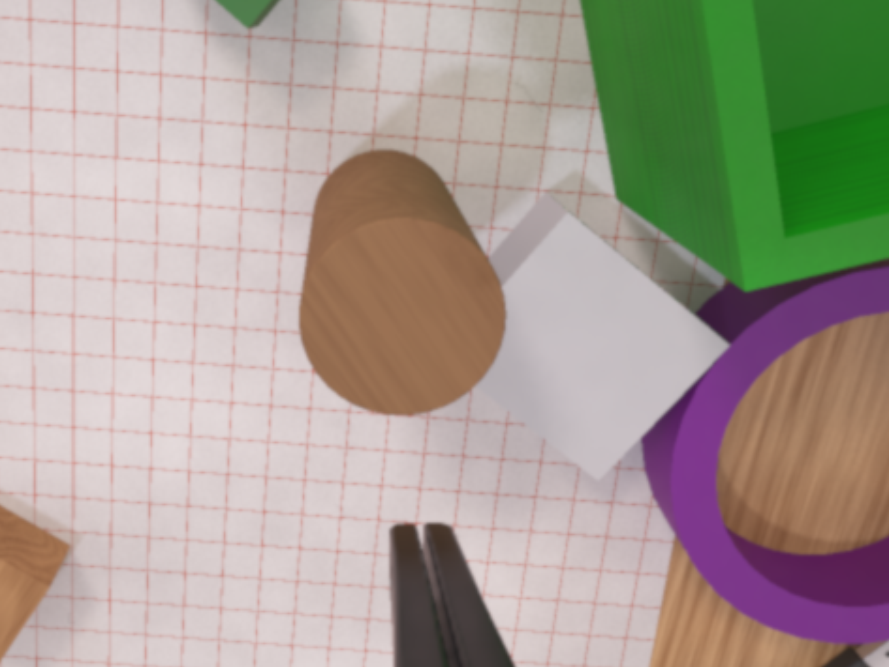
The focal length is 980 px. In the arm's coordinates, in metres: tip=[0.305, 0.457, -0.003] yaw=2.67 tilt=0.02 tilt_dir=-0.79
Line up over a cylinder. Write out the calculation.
Cylinder: pixel (397, 288)
Where the gripper would land: (393, 354)
Offset right in the image ≈ 0.001 m
Offset up in the image ≈ 0.012 m
Image right, in the arm's axes = (cos(yaw), sin(yaw)) = (cos(2.67), sin(2.67)) = (-0.891, 0.454)
Image up, in the arm's axes = (-sin(yaw), cos(yaw)) = (-0.454, -0.891)
Move = offset right × image right + offset up × image up = 0.001 × (-0.891, 0.454) + 0.012 × (-0.454, -0.891) = (-0.006, -0.010) m
Target = tip + move = (0.305, 0.457) + (-0.006, -0.010) = (0.299, 0.447) m
Length of the move = √((-0.006)² + (-0.010)²) = 0.012 m
Lined up before the move (within 0.02 m)? 0.012 < 0.02, so yes
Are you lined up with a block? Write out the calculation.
Block: pixel (589, 341)
Where the gripper would land: (393, 354)
Offset right in the image ≈ 0.048 m
Offset up in the image ≈ -0.016 m
Image right, in the arm's axes = (cos(yaw), sin(yaw)) = (cos(2.67), sin(2.67)) = (-0.891, 0.454)
Image up, in the arm's axes = (-sin(yaw), cos(yaw)) = (-0.454, -0.891)
Move = offset right × image right + offset up × image up = 0.048 × (-0.891, 0.454) + (-0.016) × (-0.454, -0.891) = (-0.036, 0.036) m
Target = tip + move = (0.305, 0.457) + (-0.036, 0.036) = (0.269, 0.493) m
Length of the move = √((-0.036)² + 0.036²) = 0.051 m
Lined up (within 0.02 m)? 0.051 ≥ 0.02, so no
